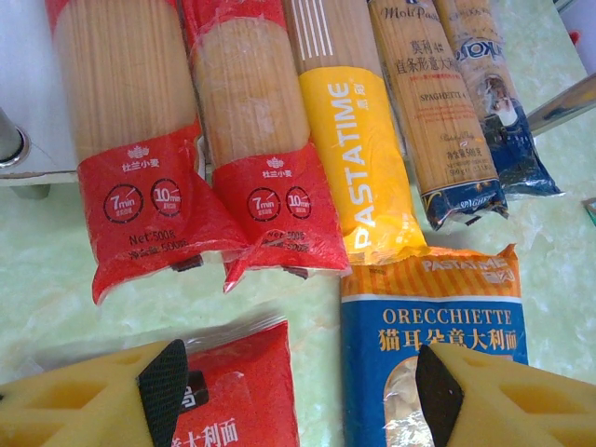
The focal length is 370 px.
- Compute the depth of point (399, 278) in camera coordinates. Use mm. Number only.
= 319
- Compute the depth of point (294, 318) in camera coordinates. Use mm. Number only.
= 311
- Compute the depth of point (467, 206) in camera coordinates. Use mm. Number only.
= 295
- Compute the depth of point (323, 267) in camera coordinates. Use mm. Number only.
= 238
- Compute the depth of point (228, 278) in camera coordinates. Use mm. Number only.
= 217
- Compute the depth of point (294, 19) in camera coordinates. Use mm. Number only.
= 294
- Tell me how far into the scene point (309, 345) sits, measured from the camera. Use mm. Number only.
= 309
